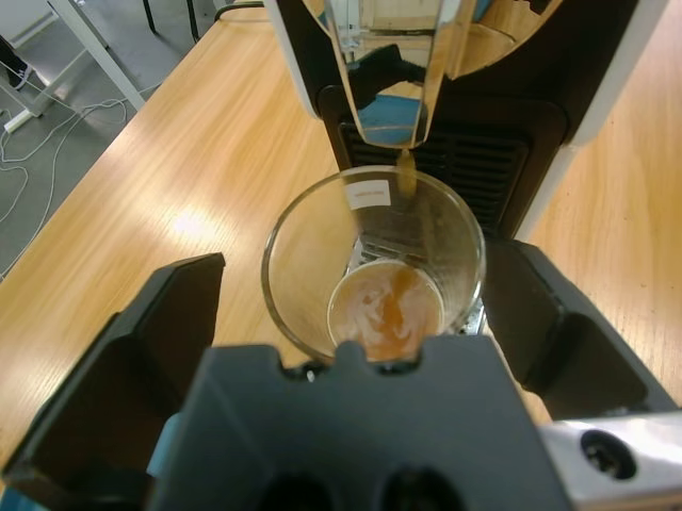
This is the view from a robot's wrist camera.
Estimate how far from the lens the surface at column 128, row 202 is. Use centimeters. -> 29.6
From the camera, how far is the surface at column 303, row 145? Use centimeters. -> 28.4
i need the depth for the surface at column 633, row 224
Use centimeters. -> 19.7
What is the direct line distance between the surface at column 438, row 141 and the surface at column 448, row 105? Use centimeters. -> 1.4
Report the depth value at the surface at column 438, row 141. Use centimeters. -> 11.6
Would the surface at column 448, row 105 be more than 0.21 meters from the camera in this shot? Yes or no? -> No.
